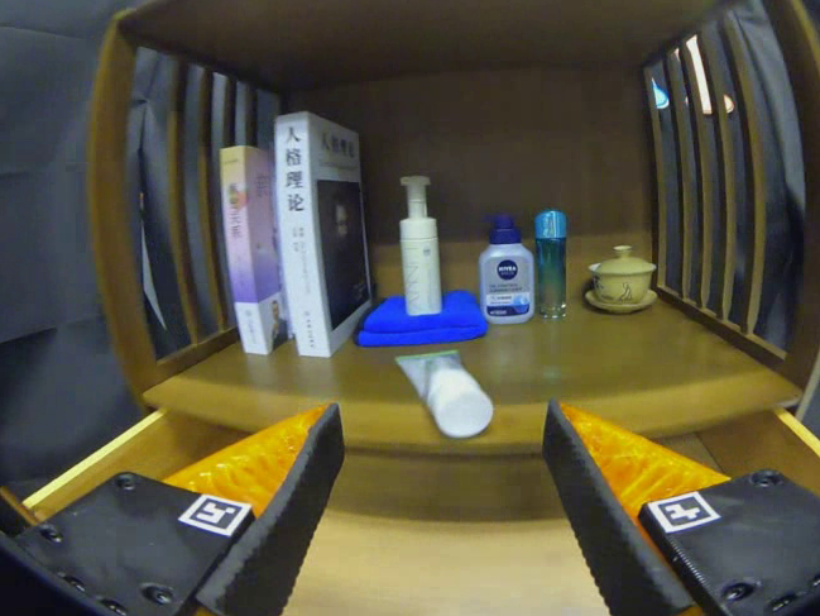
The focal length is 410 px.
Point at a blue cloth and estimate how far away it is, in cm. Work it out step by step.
Position in the image: (392, 329)
Edge pixels: (363, 324), (482, 314)
Size in the image = √((482 - 363)² + (324 - 314)²) = 119 px
Actual size ≈ 12.4 cm
Depth = focal length · actual size / size in the image = 410 · 12.4 / 119 = 42.7 cm
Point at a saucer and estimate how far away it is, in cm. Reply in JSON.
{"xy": [610, 306], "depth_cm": 45.6}
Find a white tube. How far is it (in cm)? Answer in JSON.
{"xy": [454, 395], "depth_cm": 22.5}
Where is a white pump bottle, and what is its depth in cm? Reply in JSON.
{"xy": [420, 230], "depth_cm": 46.1}
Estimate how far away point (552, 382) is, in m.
0.302
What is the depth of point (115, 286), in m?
0.247
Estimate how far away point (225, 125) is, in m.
0.397
